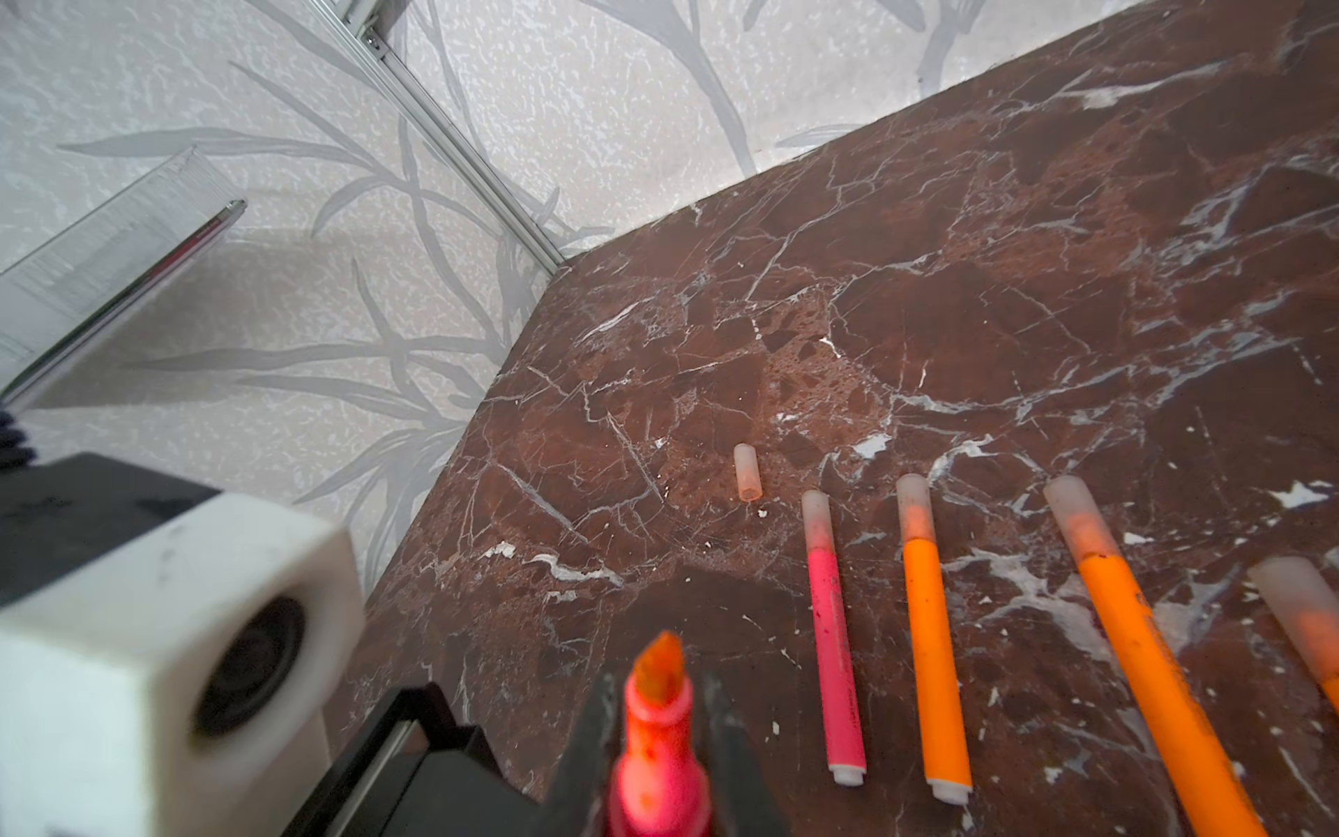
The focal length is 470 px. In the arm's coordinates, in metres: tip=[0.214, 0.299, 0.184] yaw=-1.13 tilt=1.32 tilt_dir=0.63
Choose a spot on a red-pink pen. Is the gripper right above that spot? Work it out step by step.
Red-pink pen: pixel (656, 790)
Going straight down, the gripper lands at: (900, 806)
Error right in the image ≈ 0.017 m, after correcting for the viewing angle (in raw pixels, the point is left of the landing spot)
Error up in the image ≈ -0.019 m, after correcting for the viewing angle (in raw pixels, the point is above the landing spot)
Image right, in the arm's axes = (cos(yaw), sin(yaw)) = (cos(-1.13), sin(-1.13)) = (0.427, -0.904)
Image up, in the arm's axes = (-sin(yaw), cos(yaw)) = (0.904, 0.427)
Move = error right × image right + error up × image up = 0.017 × (0.427, -0.904) + (-0.019) × (0.904, 0.427) = (-0.010, -0.023) m
Goal = tip + move = (0.214, 0.299) + (-0.010, -0.023) = (0.204, 0.276) m
Length of the move = √((-0.010)² + (-0.023)²) = 0.025 m
Lined up (within 0.02 m)? 0.025 ≥ 0.02, so no
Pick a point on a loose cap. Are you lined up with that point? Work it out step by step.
Loose cap: pixel (748, 473)
Going straight down, the gripper lands at: (900, 806)
Error right in the image ≈ -0.032 m
Error up in the image ≈ 0.172 m
Image right, in the arm's axes = (cos(yaw), sin(yaw)) = (cos(-1.13), sin(-1.13)) = (0.427, -0.904)
Image up, in the arm's axes = (-sin(yaw), cos(yaw)) = (0.904, 0.427)
Move = error right × image right + error up × image up = -0.032 × (0.427, -0.904) + 0.172 × (0.904, 0.427) = (0.142, 0.102) m
Goal = tip + move = (0.214, 0.299) + (0.142, 0.102) = (0.356, 0.401) m
Length of the move = √(0.142² + 0.102²) = 0.175 m
Lined up (within 0.02 m)? 0.175 ≥ 0.02, so no
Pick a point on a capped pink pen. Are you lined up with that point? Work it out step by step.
Capped pink pen: pixel (834, 637)
Going straight down, the gripper lands at: (900, 806)
Error right in the image ≈ -0.004 m
Error up in the image ≈ 0.062 m
Image right, in the arm's axes = (cos(yaw), sin(yaw)) = (cos(-1.13), sin(-1.13)) = (0.427, -0.904)
Image up, in the arm's axes = (-sin(yaw), cos(yaw)) = (0.904, 0.427)
Move = error right × image right + error up × image up = -0.004 × (0.427, -0.904) + 0.062 × (0.904, 0.427) = (0.054, 0.030) m
Goal = tip + move = (0.214, 0.299) + (0.054, 0.030) = (0.268, 0.329) m
Length of the move = √(0.054² + 0.030²) = 0.062 m
Lined up (within 0.02 m)? 0.062 ≥ 0.02, so no
